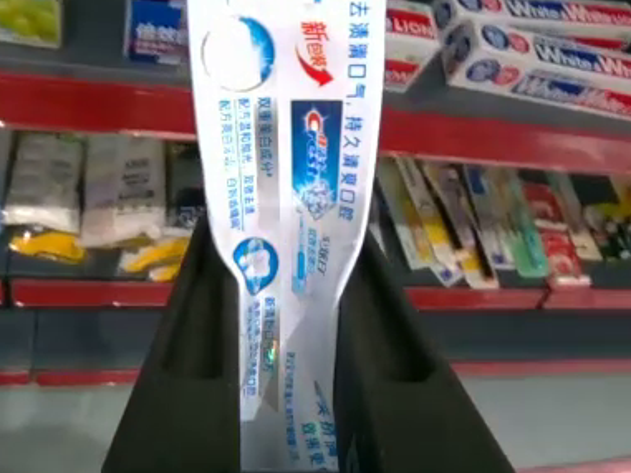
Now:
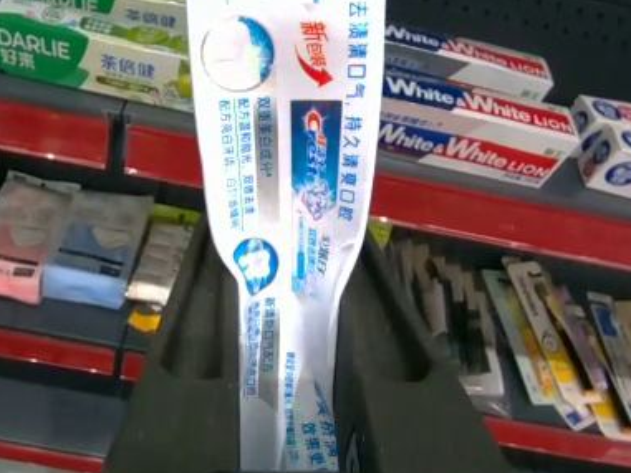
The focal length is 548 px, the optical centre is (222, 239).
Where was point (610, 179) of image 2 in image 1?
[470, 76]
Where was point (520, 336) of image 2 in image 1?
[400, 207]
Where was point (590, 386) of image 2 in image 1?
[460, 245]
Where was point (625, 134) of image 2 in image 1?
[484, 29]
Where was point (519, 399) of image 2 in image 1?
[400, 267]
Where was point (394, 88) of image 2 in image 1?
hidden
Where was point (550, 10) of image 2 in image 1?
out of view
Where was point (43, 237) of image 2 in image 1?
out of view
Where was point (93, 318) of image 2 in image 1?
out of view
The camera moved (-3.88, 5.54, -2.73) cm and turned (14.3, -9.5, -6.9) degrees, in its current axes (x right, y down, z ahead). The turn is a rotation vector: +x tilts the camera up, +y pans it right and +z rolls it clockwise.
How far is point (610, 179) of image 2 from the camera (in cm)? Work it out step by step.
In image 1: (470, 76)
Lens distortion: too large to triangulate
Depth ≈ 45.5 cm
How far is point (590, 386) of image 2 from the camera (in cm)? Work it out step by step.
In image 1: (460, 245)
Lens distortion: too large to triangulate
Depth ≈ 79.5 cm
